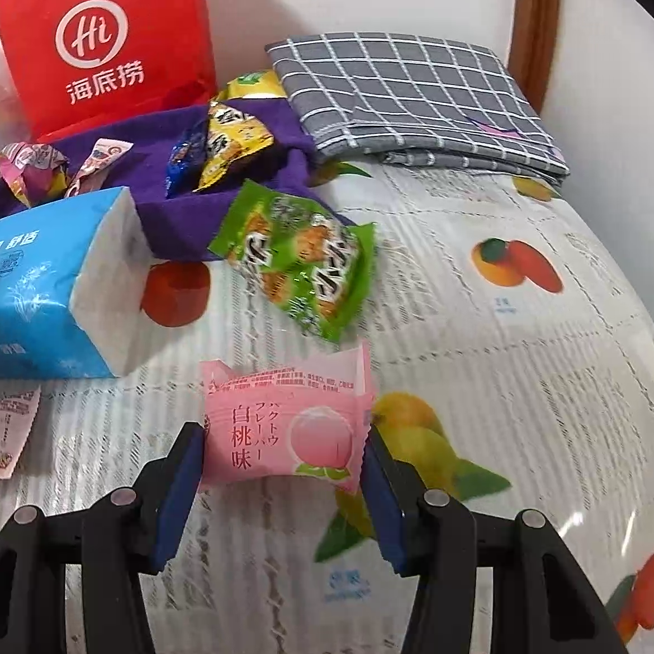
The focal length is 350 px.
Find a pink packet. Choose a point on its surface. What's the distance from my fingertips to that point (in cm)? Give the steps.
Where the fingertips would meet: at (282, 438), depth ≈ 12.9 cm
Pink packet: at (284, 429), depth ≈ 10.6 cm
Forward = object depth - fingertip depth = 10.6 - 12.9 = -2.3 cm
Right of the fingertips ≈ 0.0 cm
Down from the fingertips ≈ -1.0 cm
Total distance = √(forward² + right² + down²) = √((-2.3)² + 0.0² + (-1.0)²) = 2.5 cm
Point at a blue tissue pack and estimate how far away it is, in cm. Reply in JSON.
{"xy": [21, 293], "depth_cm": 11.4}
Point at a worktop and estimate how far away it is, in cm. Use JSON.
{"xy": [524, 354], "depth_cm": 15.3}
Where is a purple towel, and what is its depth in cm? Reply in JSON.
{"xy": [183, 226], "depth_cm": 18.1}
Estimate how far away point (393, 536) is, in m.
0.068
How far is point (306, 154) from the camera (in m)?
0.212
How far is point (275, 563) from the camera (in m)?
0.107
